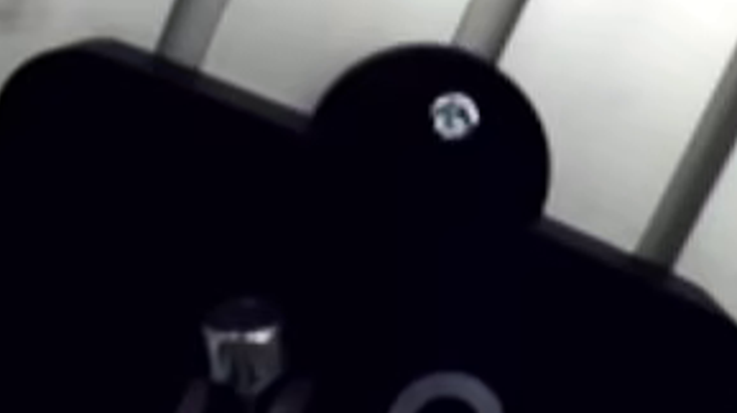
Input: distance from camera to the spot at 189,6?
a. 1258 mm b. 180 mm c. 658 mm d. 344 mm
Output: b
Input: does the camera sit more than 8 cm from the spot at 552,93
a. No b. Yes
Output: b
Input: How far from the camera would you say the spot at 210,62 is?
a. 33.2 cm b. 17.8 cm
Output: b
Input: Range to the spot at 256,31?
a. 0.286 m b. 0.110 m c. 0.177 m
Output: c
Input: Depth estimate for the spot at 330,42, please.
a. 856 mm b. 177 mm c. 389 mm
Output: b
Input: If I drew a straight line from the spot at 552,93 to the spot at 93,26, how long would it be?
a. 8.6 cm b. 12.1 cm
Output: a
